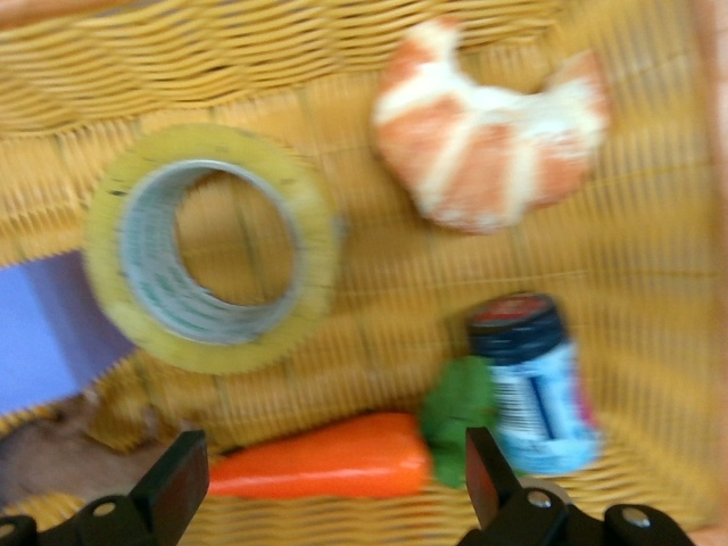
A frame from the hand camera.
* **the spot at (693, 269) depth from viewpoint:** 18.4cm
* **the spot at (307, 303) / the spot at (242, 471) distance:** 12.3cm
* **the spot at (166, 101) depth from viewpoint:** 21.8cm
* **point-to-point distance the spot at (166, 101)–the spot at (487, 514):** 22.4cm
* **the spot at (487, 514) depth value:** 11.8cm
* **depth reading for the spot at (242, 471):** 25.1cm
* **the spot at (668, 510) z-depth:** 21.5cm
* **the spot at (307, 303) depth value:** 19.7cm
